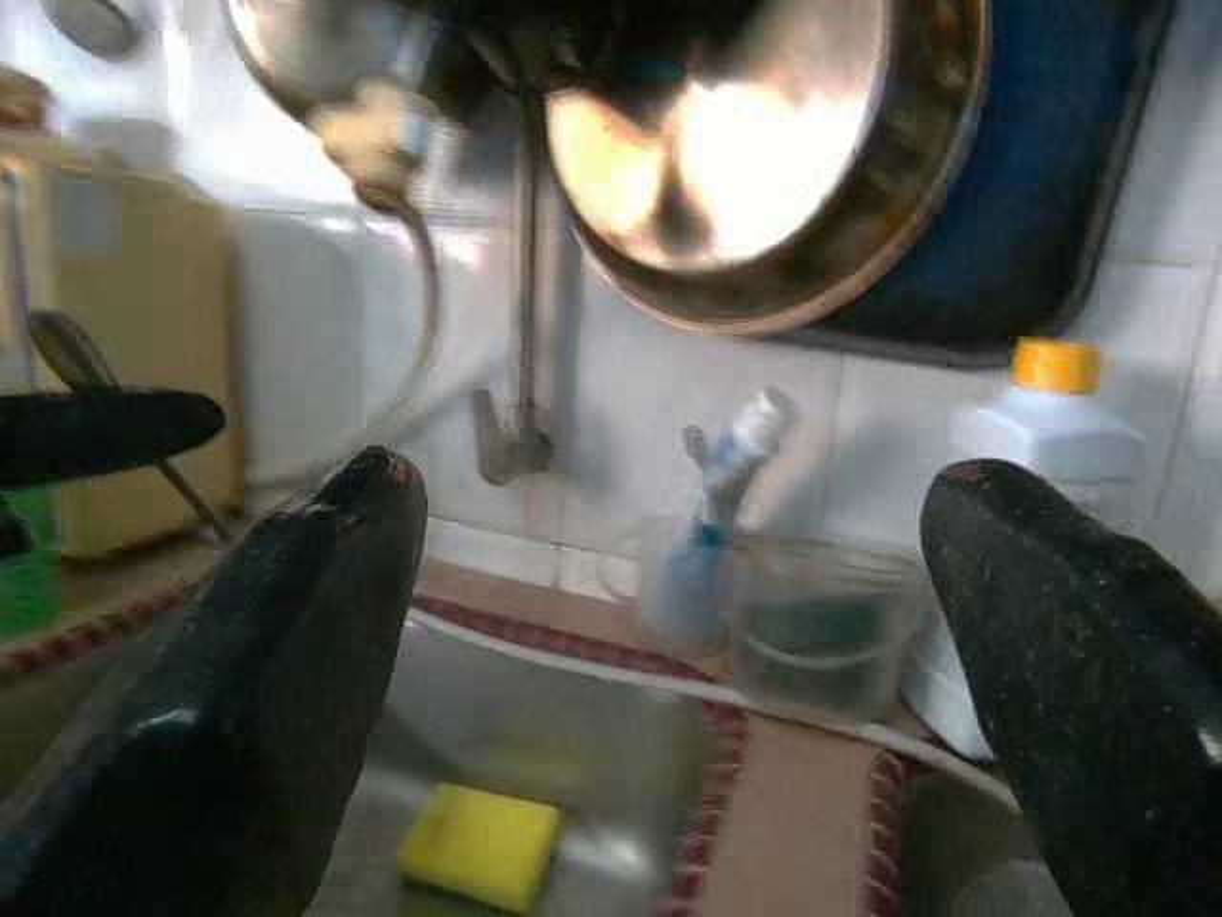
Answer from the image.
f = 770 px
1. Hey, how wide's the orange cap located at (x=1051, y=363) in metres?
0.027
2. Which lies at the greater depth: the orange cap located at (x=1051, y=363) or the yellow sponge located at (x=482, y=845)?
yellow sponge
